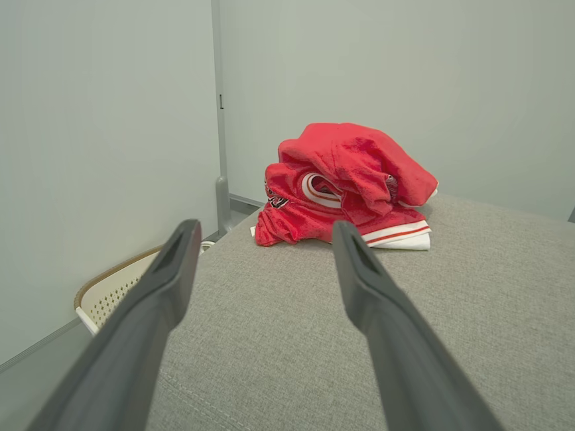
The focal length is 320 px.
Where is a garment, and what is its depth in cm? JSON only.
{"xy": [343, 184], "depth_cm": 35.0}
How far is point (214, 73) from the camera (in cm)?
76.7
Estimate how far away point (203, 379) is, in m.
0.269
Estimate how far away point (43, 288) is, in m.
0.585
